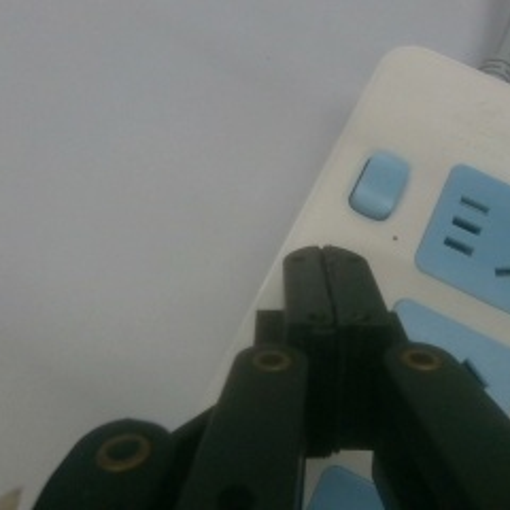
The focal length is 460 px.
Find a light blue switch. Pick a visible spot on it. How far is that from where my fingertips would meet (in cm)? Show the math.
Where the fingertips would meet: at (316, 281), depth ≈ 11.2 cm
Light blue switch: at (377, 185), depth ≈ 12.6 cm
Forward = object depth − fingertip depth = 12.6 − 11.2 = 1.4 cm
Right of the fingertips ≈ 1.8 cm
Down from the fingertips ≈ -2.5 cm
Total distance = √(forward² + right² + down²) = √(1.4² + 1.8² + (-2.5)²) = 3.4 cm
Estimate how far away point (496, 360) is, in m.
0.11
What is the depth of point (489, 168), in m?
0.13
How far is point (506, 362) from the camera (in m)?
0.11
